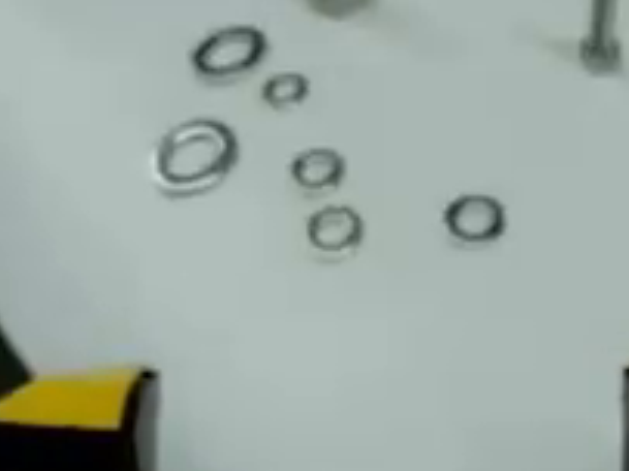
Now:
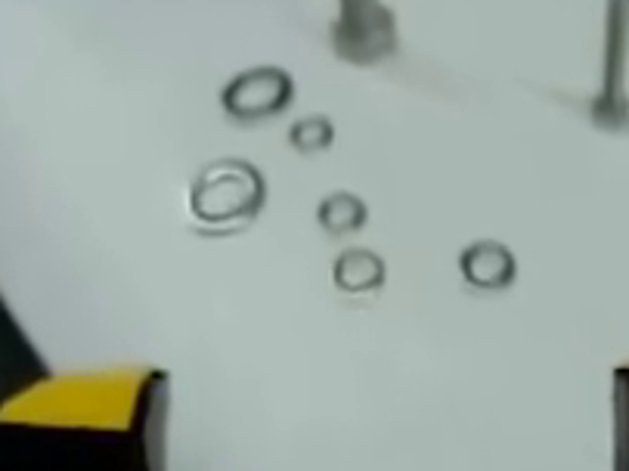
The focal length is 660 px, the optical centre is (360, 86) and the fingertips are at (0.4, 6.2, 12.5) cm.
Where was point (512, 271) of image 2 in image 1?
[501, 223]
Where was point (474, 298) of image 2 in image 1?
[460, 253]
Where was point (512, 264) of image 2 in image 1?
[501, 216]
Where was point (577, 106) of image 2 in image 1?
[565, 51]
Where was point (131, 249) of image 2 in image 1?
[100, 215]
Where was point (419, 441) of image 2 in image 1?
[405, 408]
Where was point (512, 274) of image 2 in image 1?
[501, 226]
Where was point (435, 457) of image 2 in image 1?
[422, 425]
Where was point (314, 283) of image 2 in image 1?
[288, 242]
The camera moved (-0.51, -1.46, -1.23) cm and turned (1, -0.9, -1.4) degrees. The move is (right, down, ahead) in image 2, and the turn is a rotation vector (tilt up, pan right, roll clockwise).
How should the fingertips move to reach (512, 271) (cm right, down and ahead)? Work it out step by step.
Same point in image 1: (501, 223)
Lens distortion: too large to triangulate
Estimated depth ≈ 21.0 cm
Right of the camera ≈ 5.1 cm
Down from the camera ≈ 6.2 cm
From the fingertips = (right, down, depth) − fingertips = (5.1, 6.2, 21.0) − (0.4, 6.2, 12.5) = (4.7, 0.0, 8.5) cm
Between the fingers? no
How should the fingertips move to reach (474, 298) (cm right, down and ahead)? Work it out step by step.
Same point in image 1: (460, 253)
Lens distortion: too large to triangulate
Estimated depth ≈ 20.4 cm
Right of the camera ≈ 3.7 cm
Down from the camera ≈ 6.9 cm
From the fingertips = (right, down, depth) − fingertips = (3.7, 6.9, 20.4) − (0.4, 6.2, 12.5) = (3.3, 0.7, 7.9) cm
Between the fingers? no
